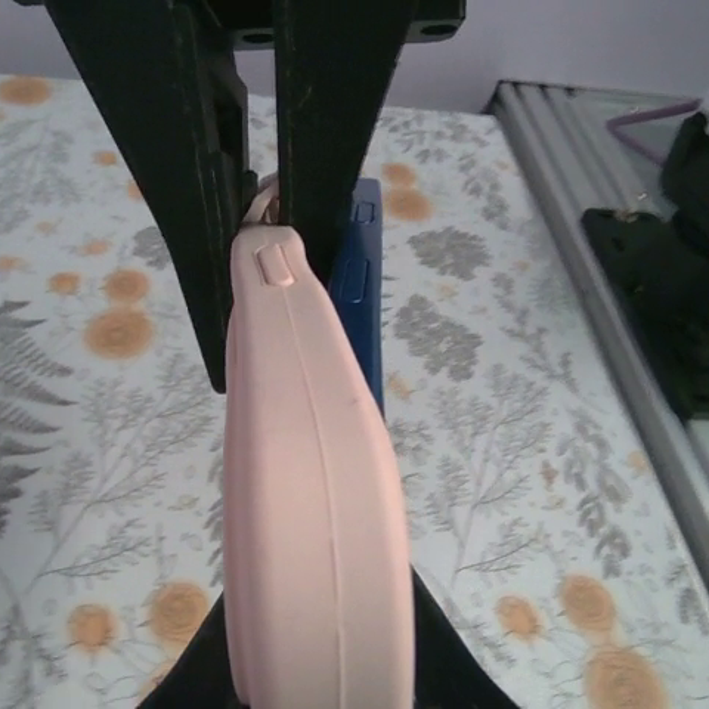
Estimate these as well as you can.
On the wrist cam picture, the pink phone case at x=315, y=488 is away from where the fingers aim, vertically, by 0.034m up.
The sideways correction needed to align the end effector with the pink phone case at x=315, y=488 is 0.001m left.
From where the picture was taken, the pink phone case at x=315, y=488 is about 0.061m away.
